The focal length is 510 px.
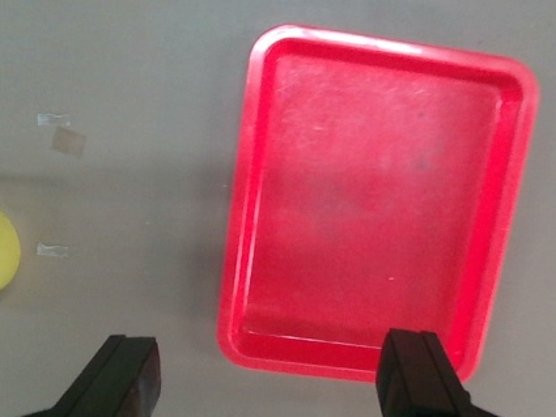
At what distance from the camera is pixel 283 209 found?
501 millimetres

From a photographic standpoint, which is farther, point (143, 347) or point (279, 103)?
point (279, 103)

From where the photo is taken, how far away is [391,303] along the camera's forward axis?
522 mm

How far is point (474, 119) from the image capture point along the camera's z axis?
1.558ft

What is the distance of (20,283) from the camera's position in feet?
1.738

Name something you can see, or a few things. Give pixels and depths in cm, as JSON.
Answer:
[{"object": "tray", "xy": [243, 196], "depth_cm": 47.0}]

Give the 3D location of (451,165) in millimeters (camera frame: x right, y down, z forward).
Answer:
(171, -42, 486)

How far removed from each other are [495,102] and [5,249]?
49.0 centimetres

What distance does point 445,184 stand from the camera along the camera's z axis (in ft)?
1.611

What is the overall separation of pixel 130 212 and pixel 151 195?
2.8cm

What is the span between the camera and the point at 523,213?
496 millimetres

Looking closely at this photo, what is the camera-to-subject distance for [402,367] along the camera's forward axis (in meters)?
0.198

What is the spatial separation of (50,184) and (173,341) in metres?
0.201

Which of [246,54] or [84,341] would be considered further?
[84,341]

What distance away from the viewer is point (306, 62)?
46.6 cm

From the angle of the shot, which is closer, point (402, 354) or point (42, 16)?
point (402, 354)

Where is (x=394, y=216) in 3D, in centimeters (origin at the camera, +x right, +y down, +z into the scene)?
(11.6, 0.8, 50.0)

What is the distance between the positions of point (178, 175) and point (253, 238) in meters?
0.095
